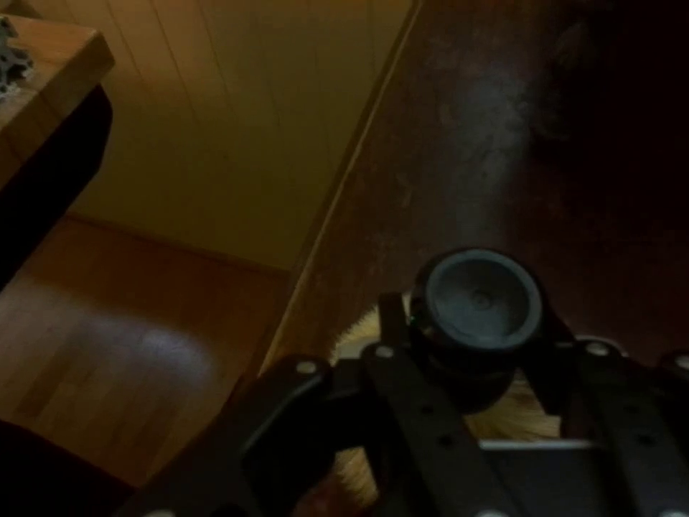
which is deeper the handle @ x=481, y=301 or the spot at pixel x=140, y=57 the spot at pixel x=140, y=57
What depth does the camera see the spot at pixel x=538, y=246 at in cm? 23.4 cm
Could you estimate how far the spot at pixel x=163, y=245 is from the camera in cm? 135.2 cm
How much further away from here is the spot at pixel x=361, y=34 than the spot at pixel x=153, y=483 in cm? 58.5 cm
